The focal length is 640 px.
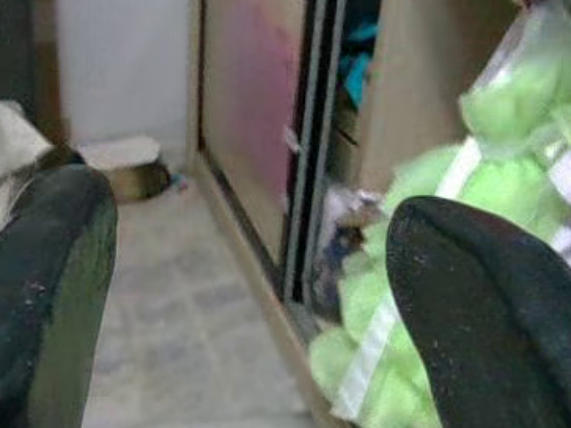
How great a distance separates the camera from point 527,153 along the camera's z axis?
78.7 centimetres

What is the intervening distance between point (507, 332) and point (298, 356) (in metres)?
1.147

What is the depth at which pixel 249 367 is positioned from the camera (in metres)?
1.200

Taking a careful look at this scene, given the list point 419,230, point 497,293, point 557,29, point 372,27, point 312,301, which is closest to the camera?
point 497,293

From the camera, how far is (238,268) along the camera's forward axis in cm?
146.7

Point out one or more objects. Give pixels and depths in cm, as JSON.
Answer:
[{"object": "open wardrobe", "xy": [400, 29], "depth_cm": 103.3}]

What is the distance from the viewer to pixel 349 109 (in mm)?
1162

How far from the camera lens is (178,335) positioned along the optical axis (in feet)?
4.085

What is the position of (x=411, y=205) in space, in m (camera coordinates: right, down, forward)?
(0.019, -0.002, 0.103)

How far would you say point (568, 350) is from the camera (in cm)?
6.6

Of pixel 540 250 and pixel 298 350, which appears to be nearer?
pixel 540 250

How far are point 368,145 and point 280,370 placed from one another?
0.443m

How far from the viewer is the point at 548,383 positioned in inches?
2.63

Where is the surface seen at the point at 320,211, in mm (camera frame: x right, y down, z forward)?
(61, -6, 1201)

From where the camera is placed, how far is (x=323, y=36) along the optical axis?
1067 mm

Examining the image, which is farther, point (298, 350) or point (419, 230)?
point (298, 350)

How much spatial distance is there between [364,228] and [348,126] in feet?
0.880

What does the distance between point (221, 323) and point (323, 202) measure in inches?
12.92
